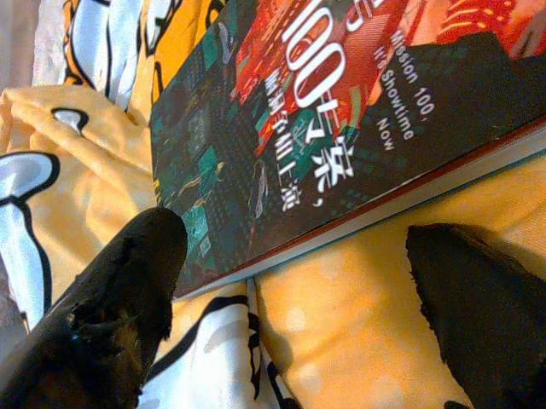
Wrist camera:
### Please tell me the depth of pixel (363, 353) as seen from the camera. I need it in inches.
Roughly 4.5 inches.

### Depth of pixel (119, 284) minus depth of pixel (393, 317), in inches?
Roughly -1.7 inches.

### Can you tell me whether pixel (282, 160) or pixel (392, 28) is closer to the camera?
Pixel (392, 28).

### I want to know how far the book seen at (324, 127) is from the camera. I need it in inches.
Roughly 4.2 inches.

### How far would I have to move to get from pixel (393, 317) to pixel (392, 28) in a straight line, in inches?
Roughly 3.3 inches.

